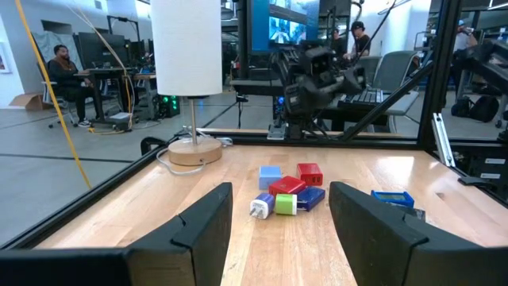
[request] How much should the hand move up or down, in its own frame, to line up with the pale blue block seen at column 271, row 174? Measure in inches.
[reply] down 6.8 in
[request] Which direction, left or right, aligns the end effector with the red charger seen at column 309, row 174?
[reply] right
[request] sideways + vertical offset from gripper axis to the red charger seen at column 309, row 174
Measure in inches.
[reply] right 3.7 in, down 6.7 in
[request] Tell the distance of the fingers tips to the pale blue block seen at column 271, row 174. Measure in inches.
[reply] 15.9 in
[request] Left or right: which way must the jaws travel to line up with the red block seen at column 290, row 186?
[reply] right
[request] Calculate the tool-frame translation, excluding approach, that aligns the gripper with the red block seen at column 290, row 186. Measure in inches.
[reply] right 2.0 in, down 6.8 in
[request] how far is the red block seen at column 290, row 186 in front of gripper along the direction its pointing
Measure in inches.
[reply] 12.4 in
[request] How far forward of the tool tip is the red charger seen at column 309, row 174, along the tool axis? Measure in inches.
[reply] 14.1 in
